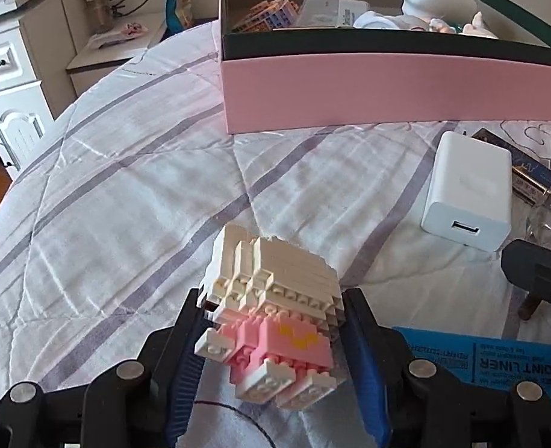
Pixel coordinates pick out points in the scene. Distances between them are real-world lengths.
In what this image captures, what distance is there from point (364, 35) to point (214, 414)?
0.597 feet

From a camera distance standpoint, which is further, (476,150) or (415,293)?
(476,150)

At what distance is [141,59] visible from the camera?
27.3 centimetres

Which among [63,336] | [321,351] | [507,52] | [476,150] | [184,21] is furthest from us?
[184,21]

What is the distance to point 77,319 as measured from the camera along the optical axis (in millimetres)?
124

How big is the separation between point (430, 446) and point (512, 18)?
1.237ft

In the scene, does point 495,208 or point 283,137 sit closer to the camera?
point 495,208

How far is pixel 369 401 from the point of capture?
0.251 ft

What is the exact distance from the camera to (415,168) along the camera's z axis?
0.595 ft

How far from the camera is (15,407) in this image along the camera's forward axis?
0.06 metres

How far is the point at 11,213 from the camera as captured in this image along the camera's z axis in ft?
0.53

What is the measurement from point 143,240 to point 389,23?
0.18m

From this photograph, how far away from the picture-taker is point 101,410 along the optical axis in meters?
0.06

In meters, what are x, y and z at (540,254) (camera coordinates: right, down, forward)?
(0.100, 0.013, 0.113)

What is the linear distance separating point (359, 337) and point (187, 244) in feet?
0.28

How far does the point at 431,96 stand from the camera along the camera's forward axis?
20.0 cm

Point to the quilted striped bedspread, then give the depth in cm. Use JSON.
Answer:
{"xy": [136, 193], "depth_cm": 16.8}

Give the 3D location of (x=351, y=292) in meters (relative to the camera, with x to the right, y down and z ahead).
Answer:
(0.023, 0.021, 0.112)
